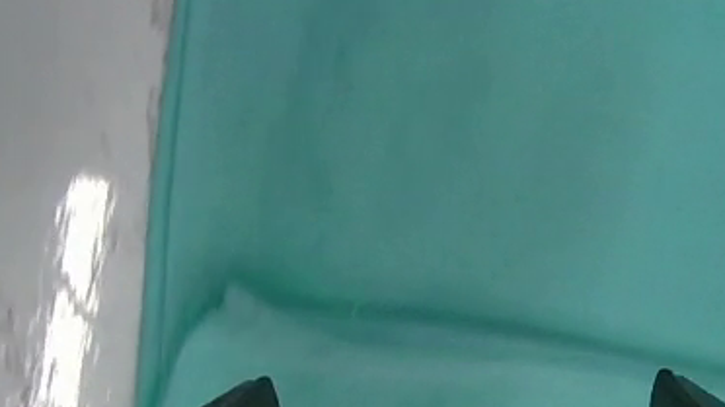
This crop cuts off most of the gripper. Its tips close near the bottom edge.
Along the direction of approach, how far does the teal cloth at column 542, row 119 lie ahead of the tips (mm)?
151 mm
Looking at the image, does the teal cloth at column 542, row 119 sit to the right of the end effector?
yep
